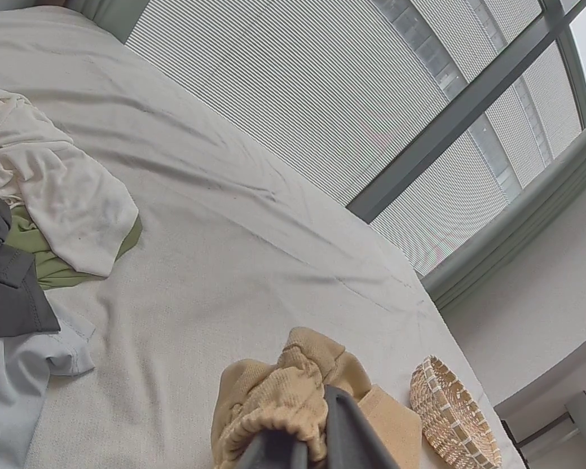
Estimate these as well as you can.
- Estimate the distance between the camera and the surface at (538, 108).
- I'd say 1.209m.
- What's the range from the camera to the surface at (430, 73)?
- Roughly 1.175m from the viewpoint.
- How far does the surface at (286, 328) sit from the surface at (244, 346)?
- My estimate is 0.098m.
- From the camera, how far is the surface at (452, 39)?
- 1.085m from the camera.
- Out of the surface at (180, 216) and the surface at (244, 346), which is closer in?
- Should be the surface at (244, 346).
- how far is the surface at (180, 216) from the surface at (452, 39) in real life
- About 1.416m.
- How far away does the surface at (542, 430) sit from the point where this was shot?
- The surface at (542, 430) sits about 1.343m away.
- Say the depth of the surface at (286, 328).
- Maybe 0.450m.
